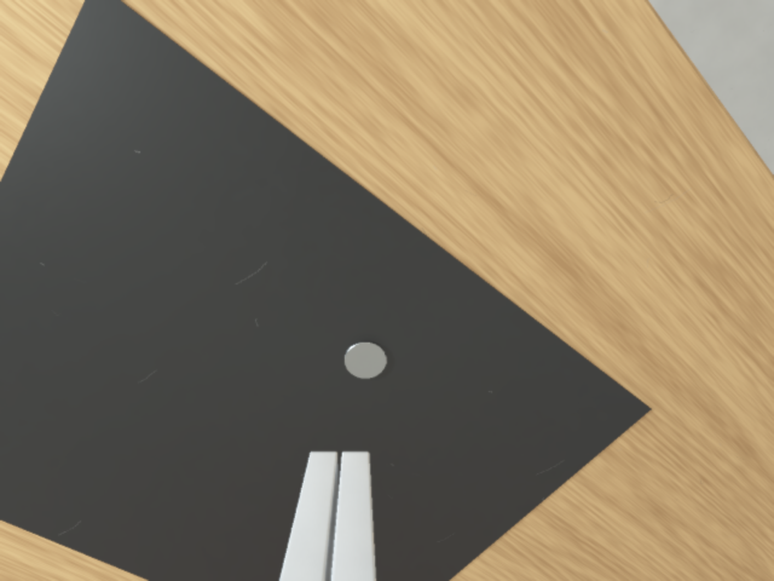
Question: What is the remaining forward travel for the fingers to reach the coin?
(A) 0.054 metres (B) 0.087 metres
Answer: (B)

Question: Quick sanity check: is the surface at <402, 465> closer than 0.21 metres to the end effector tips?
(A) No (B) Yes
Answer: (B)

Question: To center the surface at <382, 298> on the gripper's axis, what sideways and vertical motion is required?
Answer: right: 0.012 metres, up: 0.006 metres

